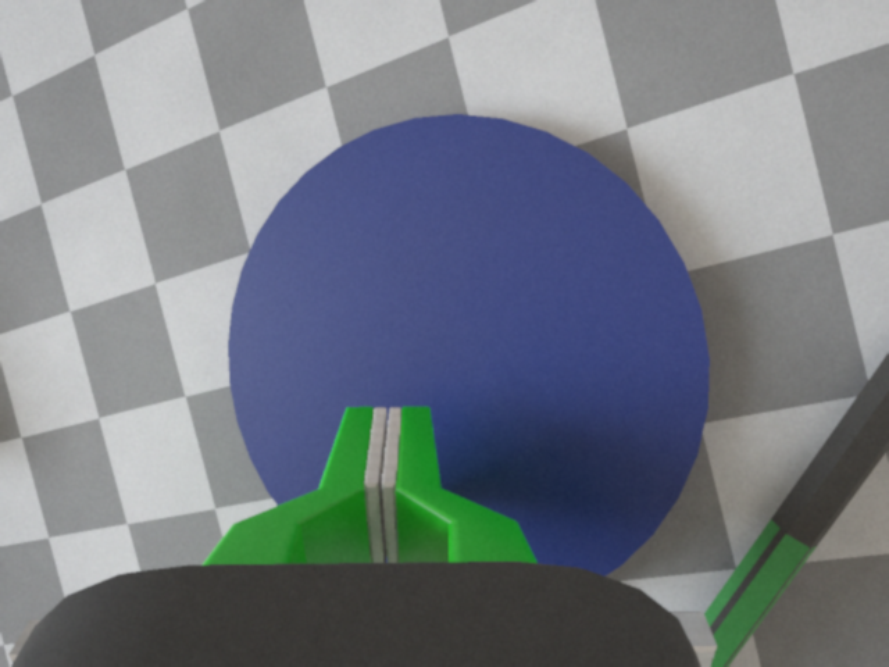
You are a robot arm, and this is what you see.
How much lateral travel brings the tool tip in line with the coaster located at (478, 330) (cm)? Roughly 1.8 cm to the right for the coaster located at (478, 330).
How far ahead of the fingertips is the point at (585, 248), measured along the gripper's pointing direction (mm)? Approx. 12 mm.
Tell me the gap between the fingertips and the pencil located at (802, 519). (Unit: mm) 74 mm, roughly.
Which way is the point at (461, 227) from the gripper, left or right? Right, judging by the image.
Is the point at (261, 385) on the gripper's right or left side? The answer is left.
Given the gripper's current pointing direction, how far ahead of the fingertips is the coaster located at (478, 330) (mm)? About 11 mm, forward only.
